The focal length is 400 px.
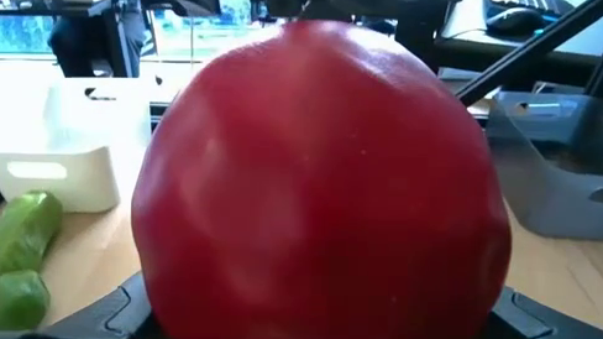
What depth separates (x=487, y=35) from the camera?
0.810 metres

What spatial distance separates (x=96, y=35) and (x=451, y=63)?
6.283 feet

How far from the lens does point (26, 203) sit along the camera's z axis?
1.174 feet

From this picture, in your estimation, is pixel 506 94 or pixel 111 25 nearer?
pixel 506 94

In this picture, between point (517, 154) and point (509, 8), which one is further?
point (509, 8)

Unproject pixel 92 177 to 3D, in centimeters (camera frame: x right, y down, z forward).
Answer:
(-21.1, 0.8, 38.7)

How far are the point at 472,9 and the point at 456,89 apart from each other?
1.664ft

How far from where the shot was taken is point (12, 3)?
165.4cm

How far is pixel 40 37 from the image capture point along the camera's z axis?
3125 mm

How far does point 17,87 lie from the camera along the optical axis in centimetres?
288.3

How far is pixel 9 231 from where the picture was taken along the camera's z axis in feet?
1.074

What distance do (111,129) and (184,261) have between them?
54.1 centimetres

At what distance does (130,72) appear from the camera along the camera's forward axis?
86.70 inches

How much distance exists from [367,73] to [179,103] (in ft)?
0.103

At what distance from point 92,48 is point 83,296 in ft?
7.079

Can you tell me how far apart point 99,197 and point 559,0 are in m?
1.059

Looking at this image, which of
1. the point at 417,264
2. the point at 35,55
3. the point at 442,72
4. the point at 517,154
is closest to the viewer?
the point at 417,264

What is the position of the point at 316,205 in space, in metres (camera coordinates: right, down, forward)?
(0.002, 0.005, 0.055)

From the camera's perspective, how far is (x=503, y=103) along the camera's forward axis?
1.812 feet

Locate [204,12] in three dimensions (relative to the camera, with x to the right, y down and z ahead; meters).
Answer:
(-0.053, -0.085, 0.218)

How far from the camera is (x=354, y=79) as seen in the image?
0.202ft

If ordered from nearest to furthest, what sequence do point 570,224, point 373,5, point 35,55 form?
1. point 373,5
2. point 570,224
3. point 35,55

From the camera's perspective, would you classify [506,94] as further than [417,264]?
Yes
